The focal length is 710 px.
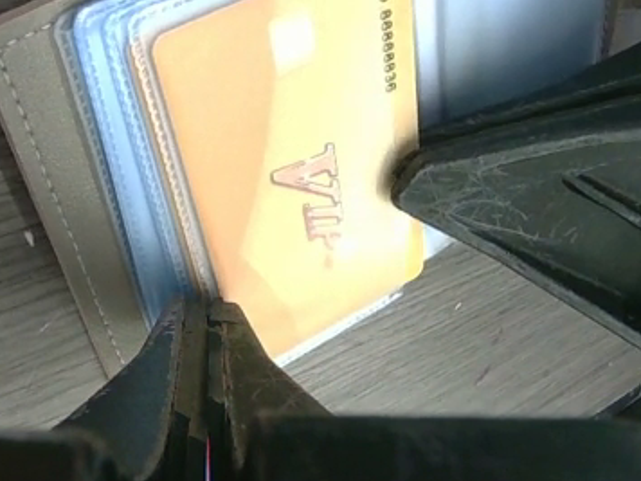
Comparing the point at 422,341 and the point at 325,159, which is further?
the point at 422,341

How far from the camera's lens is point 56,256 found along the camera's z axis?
129 millimetres

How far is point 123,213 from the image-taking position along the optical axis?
0.423 feet

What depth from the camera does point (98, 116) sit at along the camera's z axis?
4.62 inches

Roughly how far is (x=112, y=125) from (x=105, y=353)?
52 mm

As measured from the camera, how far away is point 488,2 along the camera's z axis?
0.539 feet

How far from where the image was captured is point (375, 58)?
0.476 ft

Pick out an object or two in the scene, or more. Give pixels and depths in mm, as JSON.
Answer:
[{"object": "card holder", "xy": [42, 134], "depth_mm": 115}, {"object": "yellow-orange credit card", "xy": [281, 143], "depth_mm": 140}]

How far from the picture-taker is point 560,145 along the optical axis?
15.2 cm

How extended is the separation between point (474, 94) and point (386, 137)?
0.032m

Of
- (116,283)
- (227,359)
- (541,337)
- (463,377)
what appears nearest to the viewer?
(227,359)

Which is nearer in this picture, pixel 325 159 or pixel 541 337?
pixel 325 159

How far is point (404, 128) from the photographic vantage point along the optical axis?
15.9cm

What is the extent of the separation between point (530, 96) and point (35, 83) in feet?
0.355

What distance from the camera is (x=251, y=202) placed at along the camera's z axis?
142 mm

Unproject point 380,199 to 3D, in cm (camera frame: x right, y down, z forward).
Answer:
(1.3, -0.9, 16.4)

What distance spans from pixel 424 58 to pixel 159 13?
0.065 metres

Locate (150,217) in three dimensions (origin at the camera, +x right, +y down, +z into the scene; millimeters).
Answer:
(-32, -4, 132)
